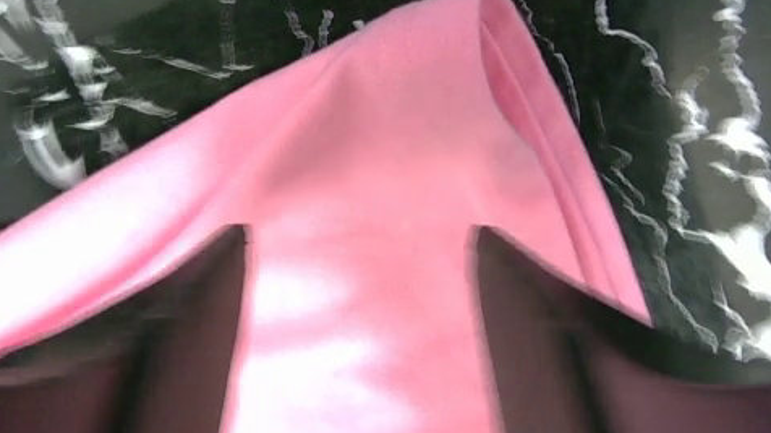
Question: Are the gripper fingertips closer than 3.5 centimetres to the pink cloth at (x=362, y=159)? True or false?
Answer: true

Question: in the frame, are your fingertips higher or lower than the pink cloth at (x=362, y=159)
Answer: lower

